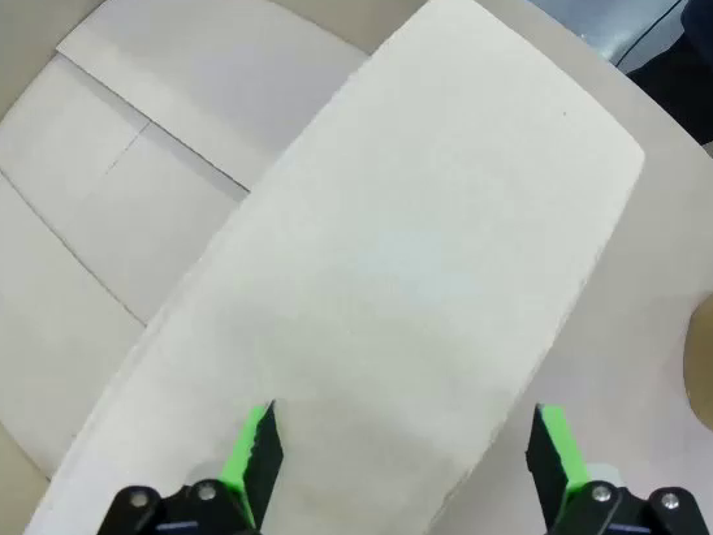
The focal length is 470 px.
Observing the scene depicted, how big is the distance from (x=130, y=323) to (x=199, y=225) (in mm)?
71

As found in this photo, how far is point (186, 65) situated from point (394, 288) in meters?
0.233

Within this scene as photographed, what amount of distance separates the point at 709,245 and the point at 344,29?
31.1cm

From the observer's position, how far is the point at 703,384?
241mm

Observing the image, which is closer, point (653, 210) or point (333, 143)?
point (333, 143)

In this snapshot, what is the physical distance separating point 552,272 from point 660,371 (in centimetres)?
18.2

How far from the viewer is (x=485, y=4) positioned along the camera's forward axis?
312mm

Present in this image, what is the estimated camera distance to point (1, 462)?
224 mm

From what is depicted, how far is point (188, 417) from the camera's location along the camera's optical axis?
0.479 feet

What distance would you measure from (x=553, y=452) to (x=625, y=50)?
5.994 feet

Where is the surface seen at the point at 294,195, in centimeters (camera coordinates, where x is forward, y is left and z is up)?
(16.3, 2.2, 2.5)

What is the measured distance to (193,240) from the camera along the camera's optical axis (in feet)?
0.859

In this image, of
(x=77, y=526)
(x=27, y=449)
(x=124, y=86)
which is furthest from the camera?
(x=124, y=86)

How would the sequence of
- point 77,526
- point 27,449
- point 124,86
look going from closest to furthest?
point 77,526 → point 27,449 → point 124,86

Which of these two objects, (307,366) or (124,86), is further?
(124,86)

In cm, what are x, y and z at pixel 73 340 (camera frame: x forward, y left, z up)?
(24.5, 17.3, -4.3)

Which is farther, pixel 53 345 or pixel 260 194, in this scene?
pixel 53 345

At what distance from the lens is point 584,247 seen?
0.530 ft

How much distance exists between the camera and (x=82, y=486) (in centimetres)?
13.8

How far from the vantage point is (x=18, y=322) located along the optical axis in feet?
0.801

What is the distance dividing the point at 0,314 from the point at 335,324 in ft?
0.813

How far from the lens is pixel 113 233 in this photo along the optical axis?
0.852 feet

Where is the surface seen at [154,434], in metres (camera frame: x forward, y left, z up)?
(0.144, 0.071, -0.057)
